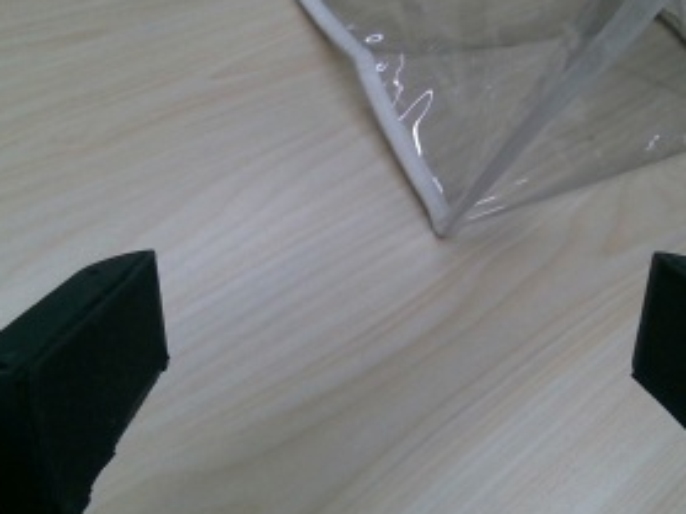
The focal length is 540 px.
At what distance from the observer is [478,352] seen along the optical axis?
0.768 feet

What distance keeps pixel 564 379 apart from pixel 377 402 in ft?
0.281

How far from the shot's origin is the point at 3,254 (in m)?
0.223

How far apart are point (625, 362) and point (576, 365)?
2.5cm

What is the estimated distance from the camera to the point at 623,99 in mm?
324

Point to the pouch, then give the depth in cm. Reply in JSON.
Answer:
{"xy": [520, 89], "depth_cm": 31.3}

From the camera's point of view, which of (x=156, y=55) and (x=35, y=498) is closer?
(x=35, y=498)

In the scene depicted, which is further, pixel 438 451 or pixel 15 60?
pixel 15 60

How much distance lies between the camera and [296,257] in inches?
9.51

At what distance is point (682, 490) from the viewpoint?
0.721 ft

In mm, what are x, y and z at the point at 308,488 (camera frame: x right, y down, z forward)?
(-13, 85, 199)

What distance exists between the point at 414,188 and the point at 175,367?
0.462ft

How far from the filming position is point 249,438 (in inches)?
8.02

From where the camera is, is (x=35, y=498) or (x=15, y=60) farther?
(x=15, y=60)

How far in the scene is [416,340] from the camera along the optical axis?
23.2 centimetres

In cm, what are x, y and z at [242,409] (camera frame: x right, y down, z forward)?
(-3.9, 5.9, 20.8)

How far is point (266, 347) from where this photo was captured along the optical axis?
0.221m

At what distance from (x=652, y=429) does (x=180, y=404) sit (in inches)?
7.85
